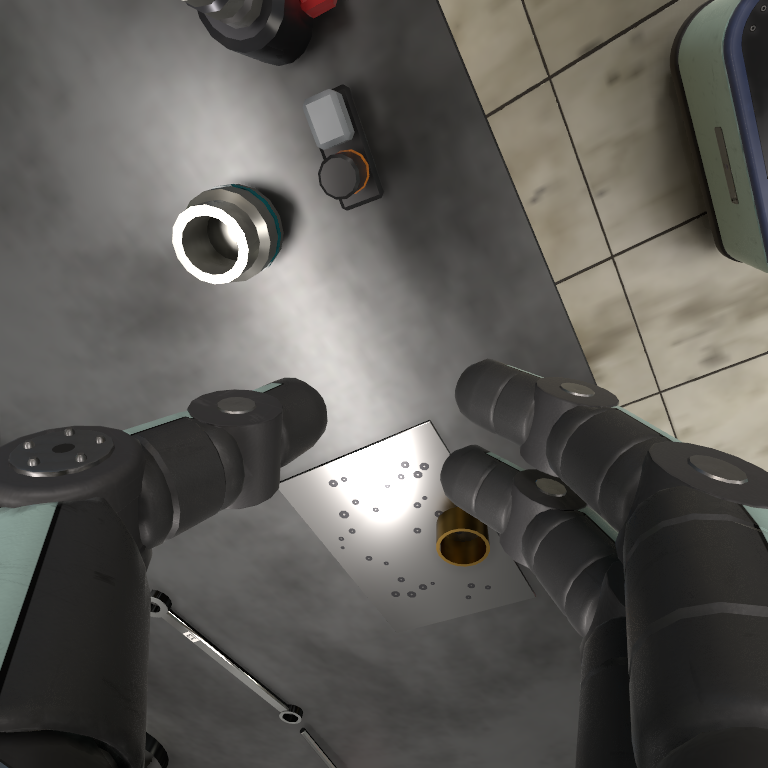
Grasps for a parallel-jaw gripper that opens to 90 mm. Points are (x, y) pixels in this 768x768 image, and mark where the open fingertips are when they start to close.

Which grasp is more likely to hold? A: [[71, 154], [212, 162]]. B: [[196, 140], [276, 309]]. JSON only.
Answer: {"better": "B", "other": "finger_hits_object"}

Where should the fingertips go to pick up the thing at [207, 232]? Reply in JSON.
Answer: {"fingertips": [[200, 163], [274, 291]]}

